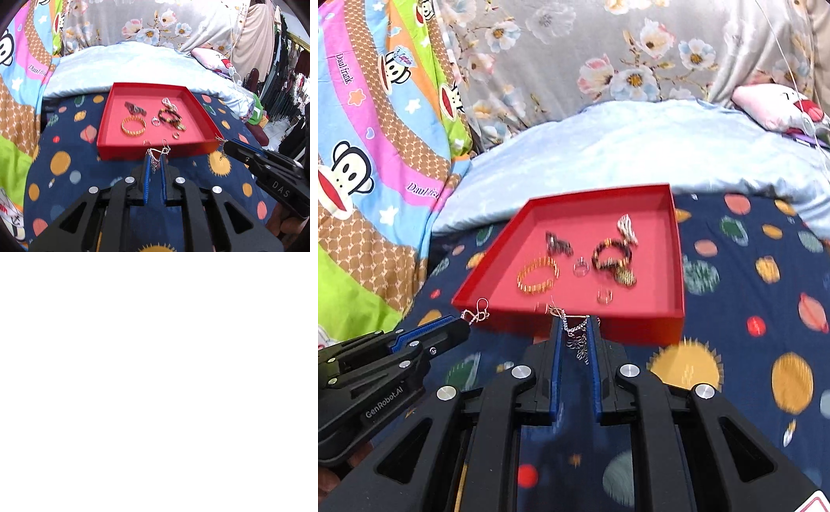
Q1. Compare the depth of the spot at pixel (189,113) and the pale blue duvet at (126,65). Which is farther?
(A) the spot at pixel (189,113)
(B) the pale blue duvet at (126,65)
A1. (B)

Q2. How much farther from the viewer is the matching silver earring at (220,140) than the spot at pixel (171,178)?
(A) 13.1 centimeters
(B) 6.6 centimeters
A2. (A)

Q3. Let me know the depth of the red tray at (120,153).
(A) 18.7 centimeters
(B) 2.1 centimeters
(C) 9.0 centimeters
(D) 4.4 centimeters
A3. (A)

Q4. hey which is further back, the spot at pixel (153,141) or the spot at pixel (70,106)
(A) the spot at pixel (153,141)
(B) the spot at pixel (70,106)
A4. (B)

